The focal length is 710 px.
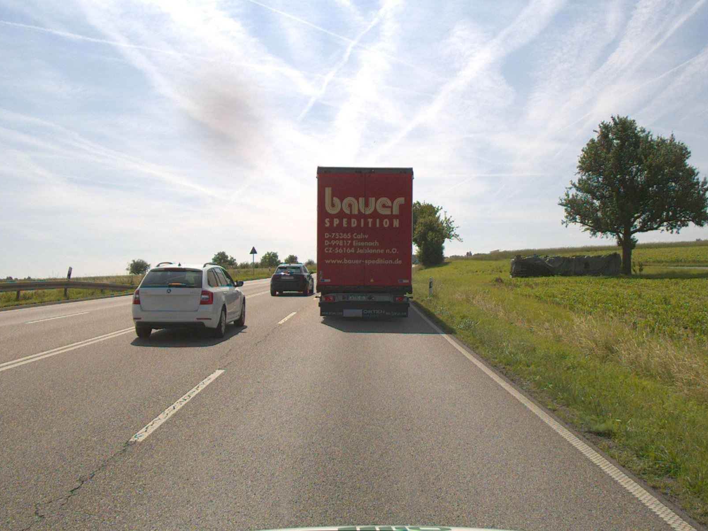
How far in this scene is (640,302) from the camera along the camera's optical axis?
2674 centimetres

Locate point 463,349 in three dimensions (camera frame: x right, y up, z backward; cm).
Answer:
(197, -144, -1292)

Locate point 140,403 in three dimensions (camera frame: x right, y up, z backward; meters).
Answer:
(-2.32, -1.43, -7.80)

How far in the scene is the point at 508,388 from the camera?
8.78 metres

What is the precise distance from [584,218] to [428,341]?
1751 inches

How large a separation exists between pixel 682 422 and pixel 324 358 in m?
6.03

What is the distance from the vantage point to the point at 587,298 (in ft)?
102

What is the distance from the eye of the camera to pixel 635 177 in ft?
172

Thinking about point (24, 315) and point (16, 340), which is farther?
point (24, 315)

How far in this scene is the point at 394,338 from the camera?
1487 centimetres

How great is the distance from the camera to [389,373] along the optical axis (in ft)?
32.5

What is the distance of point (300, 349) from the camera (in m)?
12.9

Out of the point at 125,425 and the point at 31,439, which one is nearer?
the point at 31,439

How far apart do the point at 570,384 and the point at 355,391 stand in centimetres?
252

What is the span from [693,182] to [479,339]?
148 ft

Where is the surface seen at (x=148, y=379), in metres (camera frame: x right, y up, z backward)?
(-2.71, -1.43, -9.45)

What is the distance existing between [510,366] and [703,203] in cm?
4917

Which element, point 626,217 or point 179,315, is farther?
point 626,217

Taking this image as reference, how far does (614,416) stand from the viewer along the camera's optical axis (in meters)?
6.87

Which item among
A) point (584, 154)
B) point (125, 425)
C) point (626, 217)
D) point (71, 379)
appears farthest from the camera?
point (584, 154)

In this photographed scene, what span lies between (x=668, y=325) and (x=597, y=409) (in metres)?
13.2

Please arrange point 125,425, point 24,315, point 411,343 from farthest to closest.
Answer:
point 24,315 > point 411,343 > point 125,425

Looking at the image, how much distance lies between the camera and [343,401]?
26.1ft
